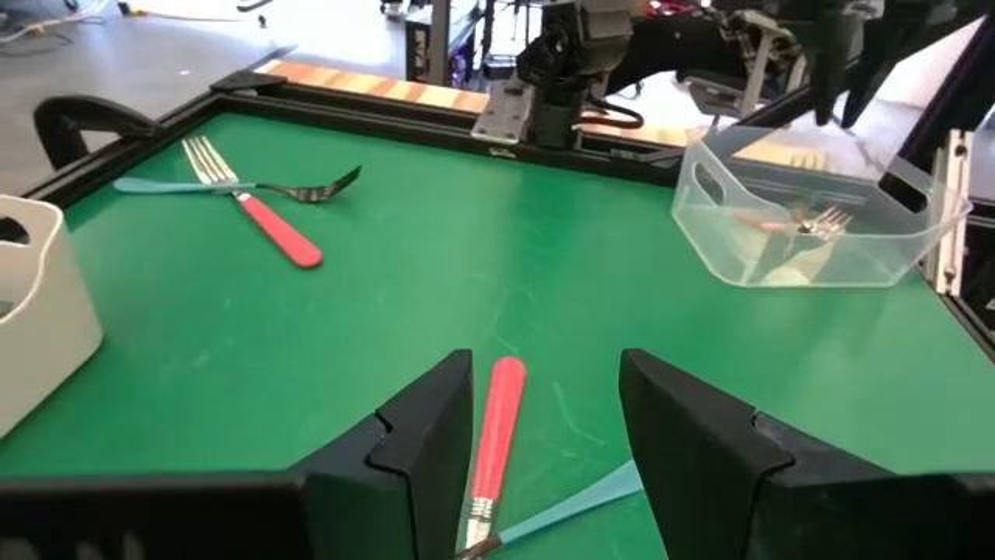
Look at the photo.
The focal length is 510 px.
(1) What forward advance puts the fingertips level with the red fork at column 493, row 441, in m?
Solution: The red fork at column 493, row 441: 0.123m.
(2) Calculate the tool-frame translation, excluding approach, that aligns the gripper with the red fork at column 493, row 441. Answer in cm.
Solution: Go 1.5cm left and 11.1cm down.
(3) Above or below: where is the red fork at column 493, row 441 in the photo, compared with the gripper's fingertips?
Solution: In the photo, the red fork at column 493, row 441 is below the gripper's fingertips.
